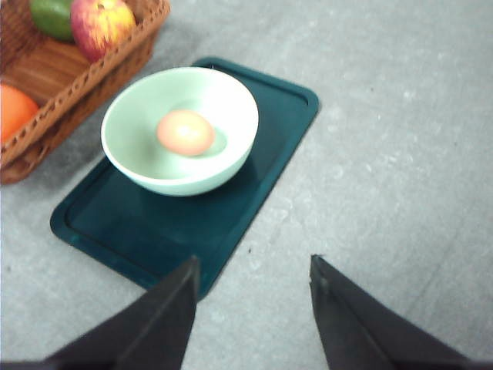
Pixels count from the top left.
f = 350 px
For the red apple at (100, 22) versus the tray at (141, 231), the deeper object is the red apple.
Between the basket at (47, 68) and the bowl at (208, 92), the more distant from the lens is the basket.
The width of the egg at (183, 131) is 5.3 centimetres.
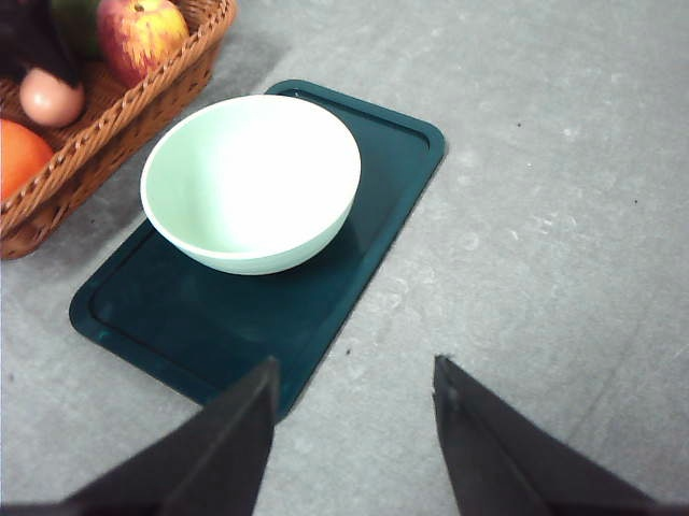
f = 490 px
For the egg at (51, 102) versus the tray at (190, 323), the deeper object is the egg.
